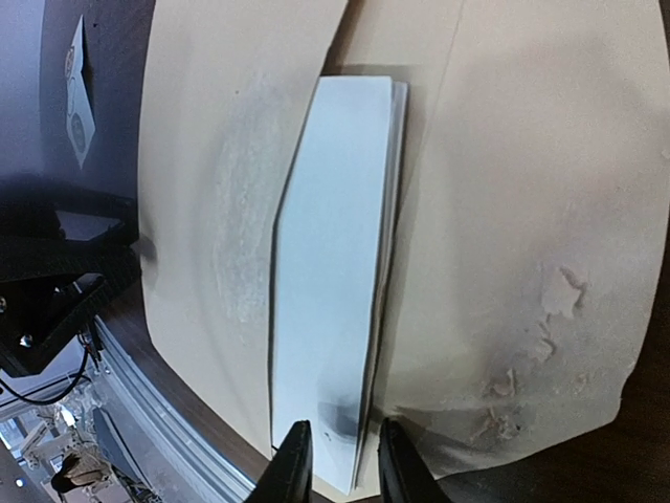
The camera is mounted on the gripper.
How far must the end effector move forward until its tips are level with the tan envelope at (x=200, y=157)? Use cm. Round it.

5

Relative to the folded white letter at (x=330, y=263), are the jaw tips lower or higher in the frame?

Lower

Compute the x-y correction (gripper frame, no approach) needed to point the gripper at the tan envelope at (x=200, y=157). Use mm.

left by 48 / up by 71

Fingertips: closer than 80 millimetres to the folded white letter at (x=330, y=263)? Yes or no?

Yes

